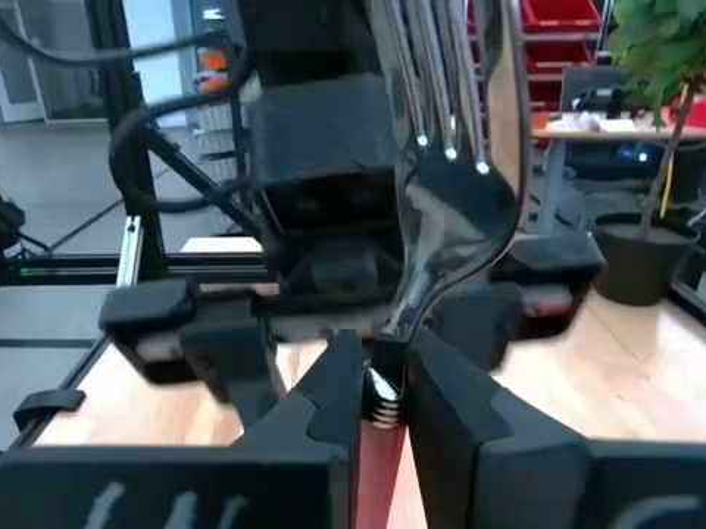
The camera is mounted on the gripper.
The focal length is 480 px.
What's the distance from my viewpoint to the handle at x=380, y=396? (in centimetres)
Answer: 9
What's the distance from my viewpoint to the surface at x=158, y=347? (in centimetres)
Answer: 17
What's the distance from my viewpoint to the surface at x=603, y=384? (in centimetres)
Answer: 48
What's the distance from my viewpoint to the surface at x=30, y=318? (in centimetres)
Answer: 224
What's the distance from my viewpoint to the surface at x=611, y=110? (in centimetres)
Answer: 239
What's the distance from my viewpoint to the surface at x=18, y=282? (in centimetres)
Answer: 69
